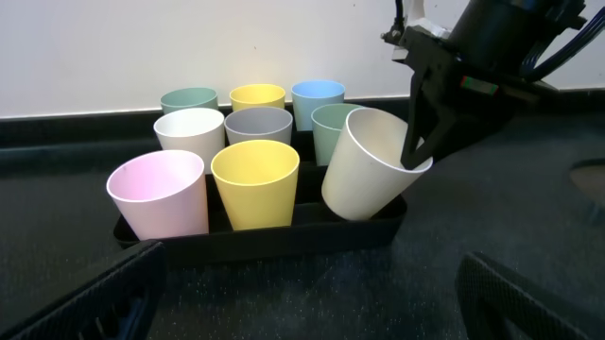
(1) From where this photo was taken, how far away is the white cup at pixel (x=364, y=175)? Report lengths in cm.
Solution: Somewhere near 24.0 cm.
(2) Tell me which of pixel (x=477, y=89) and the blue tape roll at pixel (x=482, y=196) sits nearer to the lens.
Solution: I can't find the blue tape roll in this picture.
(3) is the camera less than 39 cm away from the tray at pixel (x=283, y=243)
True or false?
Solution: true
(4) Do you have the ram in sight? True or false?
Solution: false
